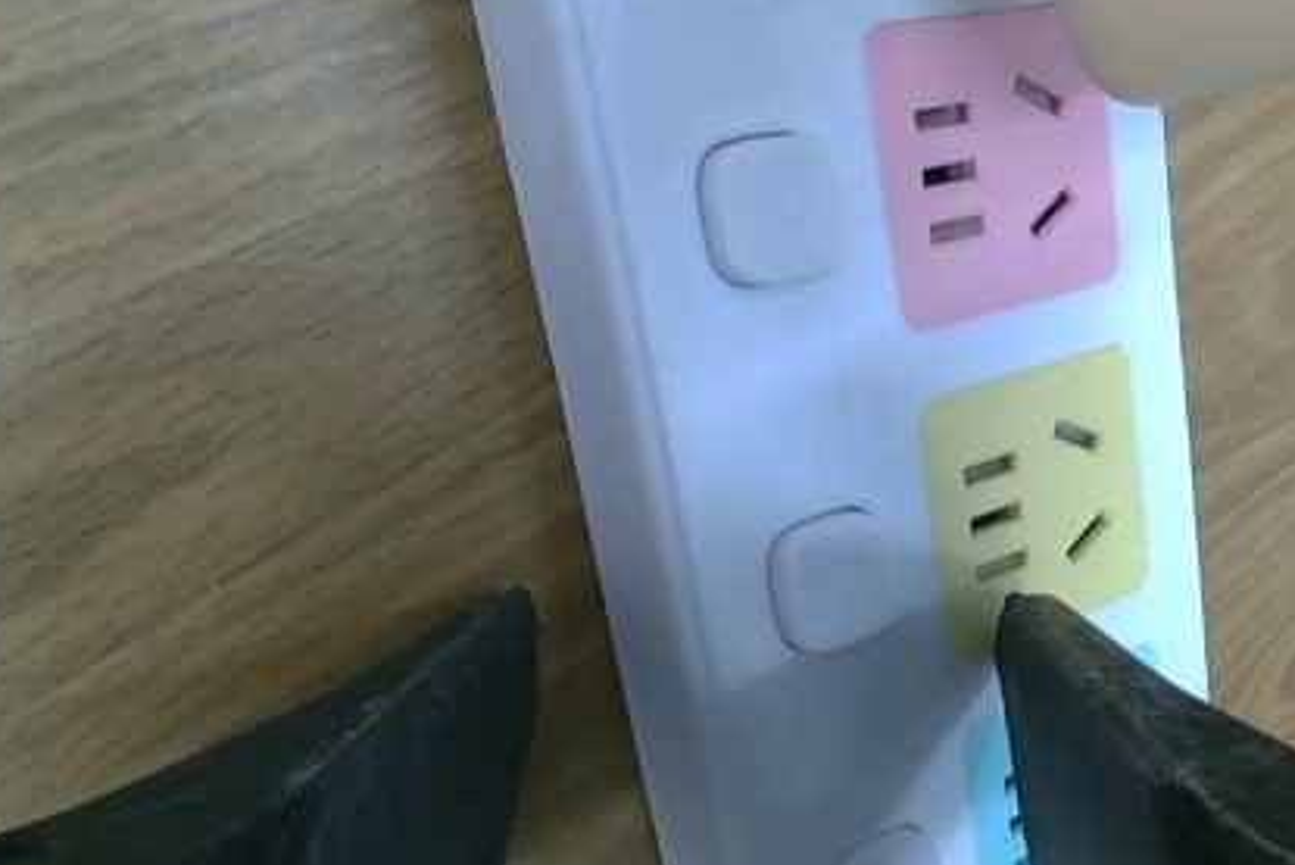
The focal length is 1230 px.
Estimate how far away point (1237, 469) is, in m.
0.215
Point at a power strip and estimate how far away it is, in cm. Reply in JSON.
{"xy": [850, 232], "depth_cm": 13.2}
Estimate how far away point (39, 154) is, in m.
0.120
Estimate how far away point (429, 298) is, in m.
0.141
